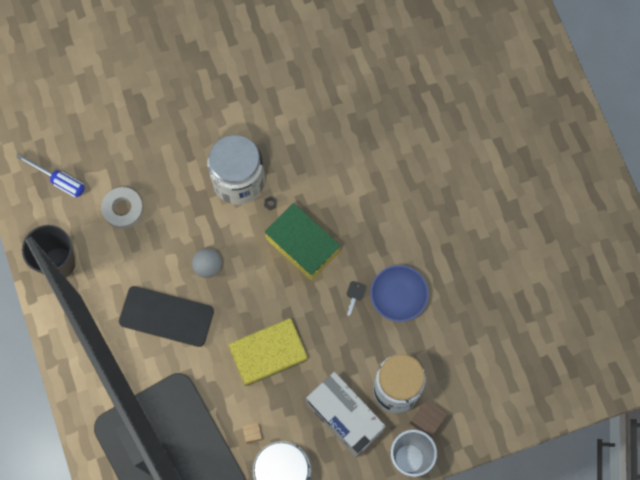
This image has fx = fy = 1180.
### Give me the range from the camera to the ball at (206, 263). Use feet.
6.1 ft

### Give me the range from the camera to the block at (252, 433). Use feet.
6.0 ft

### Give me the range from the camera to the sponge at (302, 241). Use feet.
6.2 ft

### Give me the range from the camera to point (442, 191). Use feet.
6.4 ft

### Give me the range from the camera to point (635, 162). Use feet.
8.7 ft

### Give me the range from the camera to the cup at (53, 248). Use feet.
6.3 ft

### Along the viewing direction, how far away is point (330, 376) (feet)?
5.9 ft

